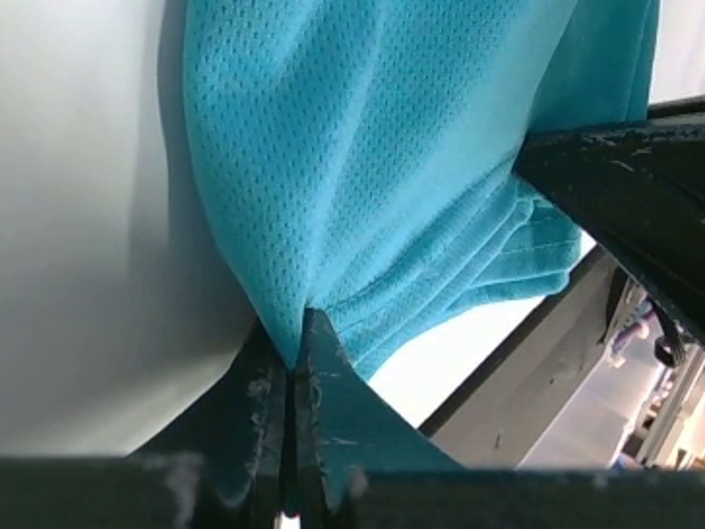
The range from the camera to the teal t-shirt located at column 407, row 57 is 138 millimetres.
In this image, the depth of the point at column 90, row 101 is roughly 91 millimetres.
The z-distance from the camera to the point at column 132, row 285 is 113 millimetres.
Judging by eye, the point at column 95, row 115 is 93 millimetres from the camera.
From where the picture was taken, the point at column 589, row 140 is about 199 millimetres away.
From the lens, the point at column 636, row 30 is about 196 millimetres away.
From the viewpoint of this photo, the point at column 76, row 353 is 109 millimetres away.
